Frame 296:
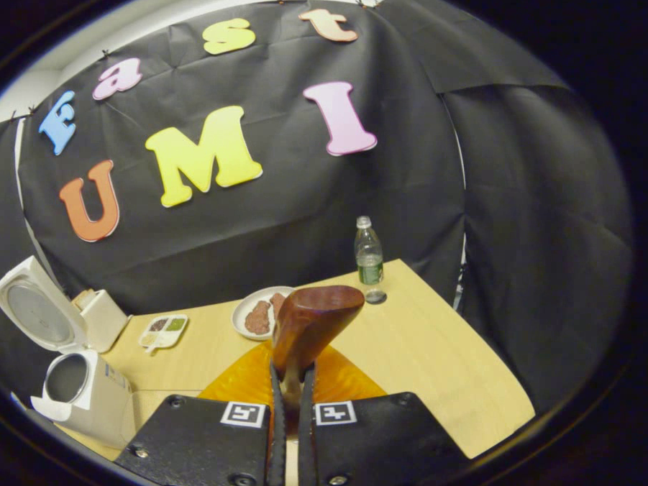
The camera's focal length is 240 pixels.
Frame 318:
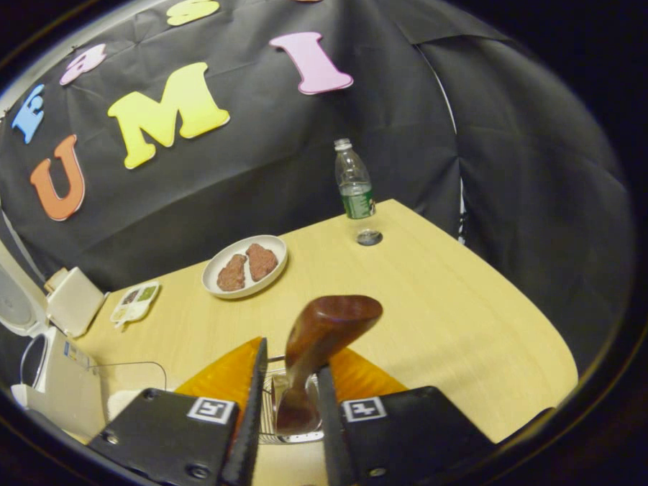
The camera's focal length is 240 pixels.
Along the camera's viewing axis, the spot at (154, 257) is 23 in out.
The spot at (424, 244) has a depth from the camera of 16 in.
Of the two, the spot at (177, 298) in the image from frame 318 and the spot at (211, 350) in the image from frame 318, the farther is the spot at (177, 298) in the image from frame 318.
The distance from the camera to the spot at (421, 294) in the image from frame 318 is 12 in.
